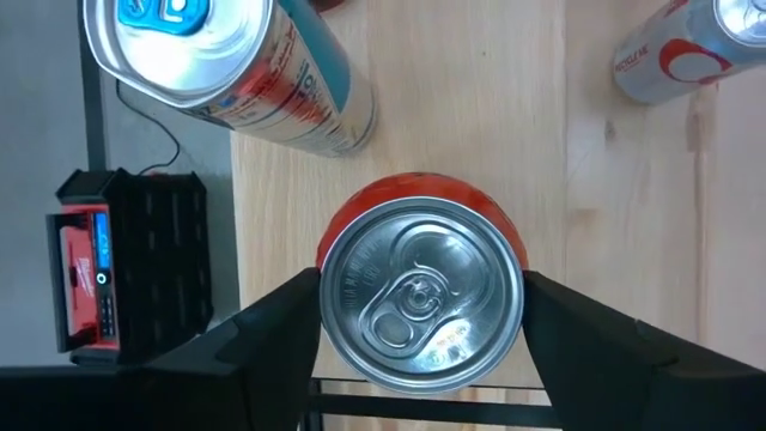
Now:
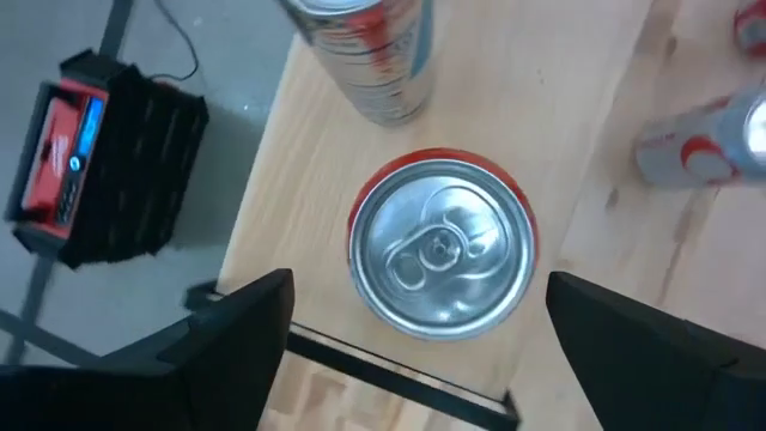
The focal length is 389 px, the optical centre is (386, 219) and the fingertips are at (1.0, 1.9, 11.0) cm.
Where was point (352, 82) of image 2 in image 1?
[284, 138]
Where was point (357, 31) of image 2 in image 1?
[250, 99]
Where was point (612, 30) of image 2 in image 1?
out of view
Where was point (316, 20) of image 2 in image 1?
[203, 109]
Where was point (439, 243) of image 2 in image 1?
[417, 290]
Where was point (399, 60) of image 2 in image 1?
[314, 102]
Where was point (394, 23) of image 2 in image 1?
[285, 73]
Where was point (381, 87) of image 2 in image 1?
[314, 131]
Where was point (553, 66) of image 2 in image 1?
[490, 34]
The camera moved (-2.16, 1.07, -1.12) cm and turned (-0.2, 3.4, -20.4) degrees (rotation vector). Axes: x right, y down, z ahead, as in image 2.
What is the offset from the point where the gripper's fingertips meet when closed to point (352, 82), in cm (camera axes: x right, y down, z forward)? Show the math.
In image 1: (284, 138)
Lens distortion: small
With the camera's turn undone = (284, 138) rotated by (0.2, -3.4, 20.4) degrees = (295, 100)
Shift in x = 295 − 352 = -57 px
Pixels from centre = 295 − 386 = -91 px
Depth = (focal length × move right − pixels from centre × move ahead) ÷ shift = (389 × (-2.16) − (-91) × (-1.12)) ÷ (-57) = (-840.24 − 101.92) ÷ (-57) = -942.16 ÷ (-57) = 16.5 cm
Right of the camera = (x − centre x) × depth ÷ focal length = (352 − 386) × 16.5 ÷ 389 = -1.4 cm
Down from the camera = (y − centre y) × depth ÷ focal length = (82 − 219) × 16.5 ÷ 389 = -5.8 cm
Offset = (right, down, depth) − fingertips = (-1.4, -5.8, 16.5) − (1.0, 1.9, 11.0) = (-2.4, -7.7, 5.5) cm
Between the fingers? no
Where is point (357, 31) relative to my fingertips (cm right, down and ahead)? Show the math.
In image 1: (250, 99)
Lens distortion: small
With the camera's turn undone = (250, 99) rotated by (0.2, -3.4, 20.4) degrees = (276, 50)
Shift in x = 276 − 357 = -81 px
Pixels from centre = 276 − 386 = -110 px
Depth = (focal length × move right − pixels from centre × move ahead) ÷ shift = (389 × (-2.16) − (-110) × (-1.12)) ÷ (-81) = (-840.24 − 123.2) ÷ (-81) = -963.44 ÷ (-81) = 11.9 cm
Right of the camera = (x − centre x) × depth ÷ focal length = (357 − 386) × 11.9 ÷ 389 = -0.9 cm
Down from the camera = (y − centre y) × depth ÷ focal length = (31 − 219) × 11.9 ÷ 389 = -5.8 cm
Offset = (right, down, depth) − fingertips = (-0.9, -5.8, 11.9) − (1.0, 1.9, 11.0) = (-1.9, -7.7, 0.9) cm
Between the fingers? no
